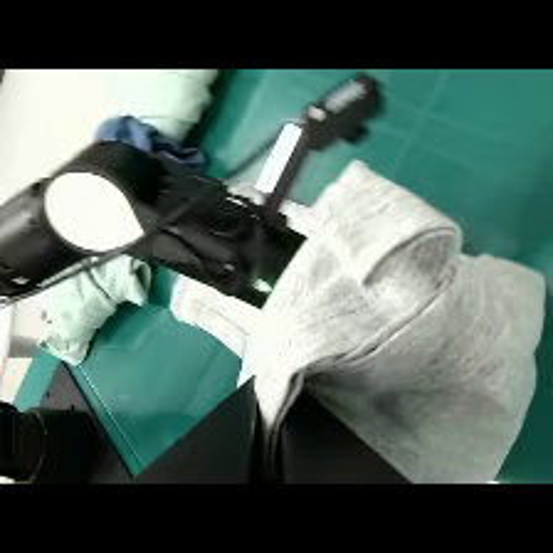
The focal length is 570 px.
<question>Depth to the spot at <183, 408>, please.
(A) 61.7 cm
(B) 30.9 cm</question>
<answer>(A)</answer>
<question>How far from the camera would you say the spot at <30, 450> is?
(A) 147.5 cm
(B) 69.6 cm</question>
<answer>(B)</answer>
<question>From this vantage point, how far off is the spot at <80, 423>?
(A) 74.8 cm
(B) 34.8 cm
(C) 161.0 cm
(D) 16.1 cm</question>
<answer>(A)</answer>
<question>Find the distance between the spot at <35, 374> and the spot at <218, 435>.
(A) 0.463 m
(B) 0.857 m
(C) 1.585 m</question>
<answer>(B)</answer>
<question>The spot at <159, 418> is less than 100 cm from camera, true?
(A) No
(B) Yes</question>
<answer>(B)</answer>
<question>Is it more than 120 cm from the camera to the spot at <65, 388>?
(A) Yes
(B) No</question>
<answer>(B)</answer>
